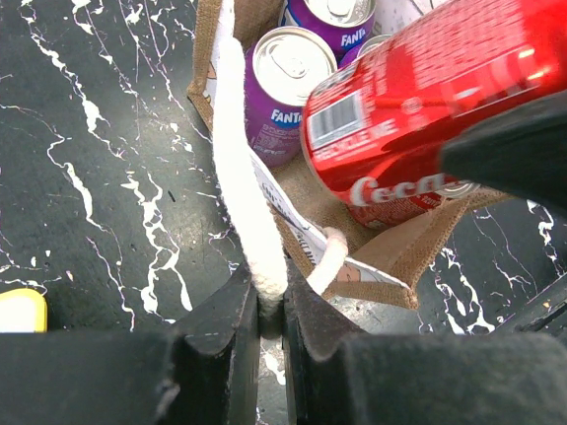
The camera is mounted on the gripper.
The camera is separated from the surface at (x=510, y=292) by 37.2 centimeters.
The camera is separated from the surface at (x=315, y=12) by 24.7 centimeters.
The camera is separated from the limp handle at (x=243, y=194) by 10.1 centimeters.
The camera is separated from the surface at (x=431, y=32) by 12.8 centimeters.
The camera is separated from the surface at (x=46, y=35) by 32.3 centimeters.
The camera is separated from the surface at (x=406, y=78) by 13.2 centimeters.
